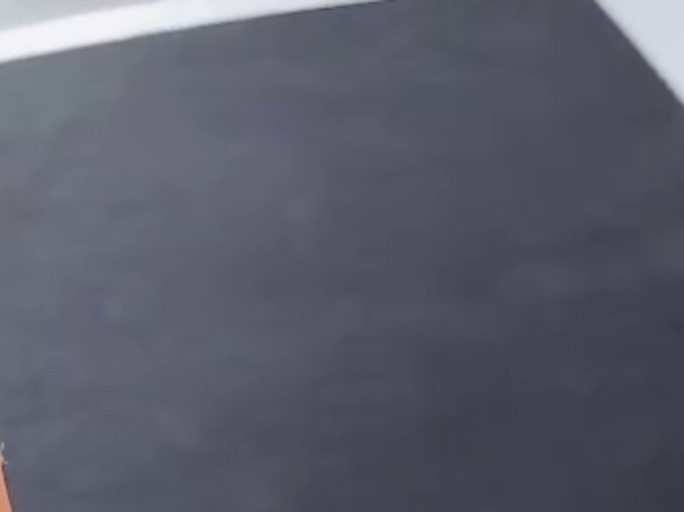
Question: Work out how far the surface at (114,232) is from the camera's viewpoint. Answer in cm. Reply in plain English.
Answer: Depth: 62.2 cm.

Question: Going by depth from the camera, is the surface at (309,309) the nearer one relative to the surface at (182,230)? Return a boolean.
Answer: True

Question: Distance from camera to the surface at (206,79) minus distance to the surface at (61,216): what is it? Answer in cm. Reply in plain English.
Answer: Close to 19.0 cm.

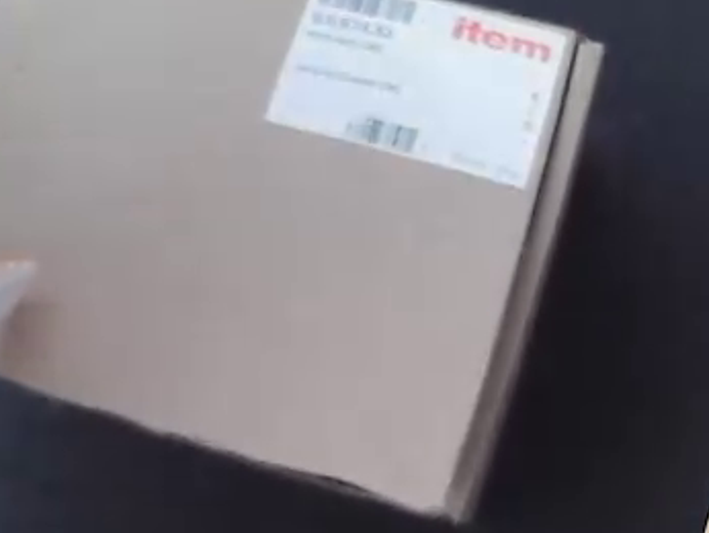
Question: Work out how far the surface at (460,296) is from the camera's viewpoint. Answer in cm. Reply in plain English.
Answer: Depth: 26.6 cm.

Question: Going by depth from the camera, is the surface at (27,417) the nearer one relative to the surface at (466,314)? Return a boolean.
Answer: False

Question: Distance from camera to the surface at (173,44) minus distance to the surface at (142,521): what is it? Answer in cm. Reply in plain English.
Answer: Close to -6.6 cm.

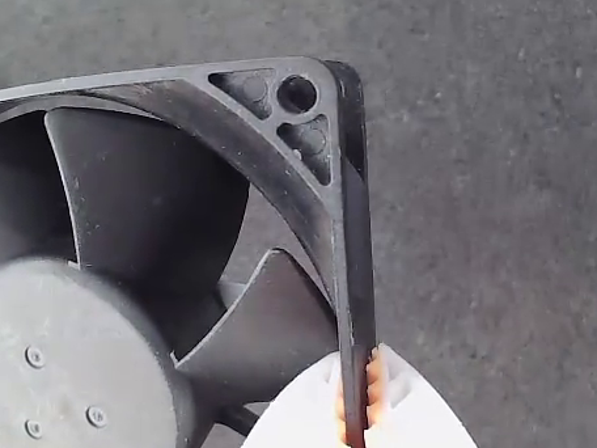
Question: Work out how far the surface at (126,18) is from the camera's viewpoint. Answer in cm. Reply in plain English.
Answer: Depth: 23.1 cm.

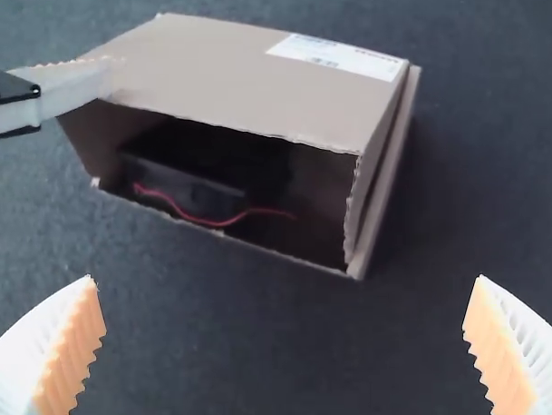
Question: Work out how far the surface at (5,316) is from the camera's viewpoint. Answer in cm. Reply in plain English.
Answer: Depth: 40.7 cm.

